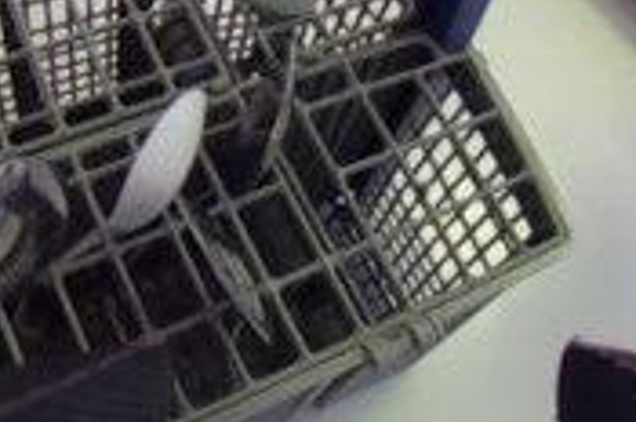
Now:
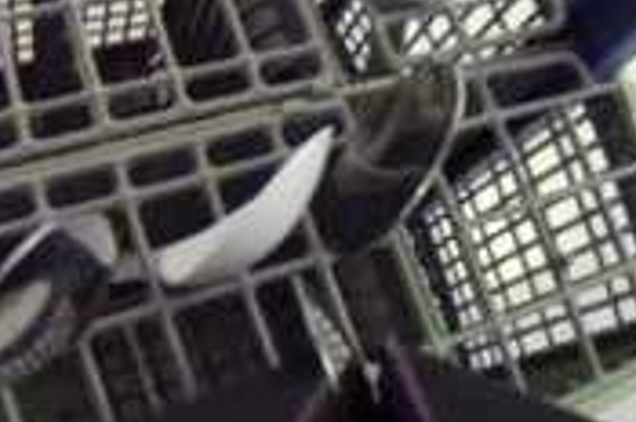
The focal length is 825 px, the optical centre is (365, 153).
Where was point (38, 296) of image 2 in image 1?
[13, 228]
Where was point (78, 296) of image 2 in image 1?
[41, 231]
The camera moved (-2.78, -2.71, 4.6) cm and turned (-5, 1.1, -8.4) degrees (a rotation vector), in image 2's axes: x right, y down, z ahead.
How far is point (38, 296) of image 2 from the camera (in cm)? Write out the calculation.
In image 1: (13, 228)
Lens distortion: too large to triangulate
Estimated depth ≈ 9.9 cm
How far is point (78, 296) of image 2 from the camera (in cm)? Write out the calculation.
In image 1: (41, 231)
Lens distortion: too large to triangulate
Estimated depth ≈ 10.4 cm
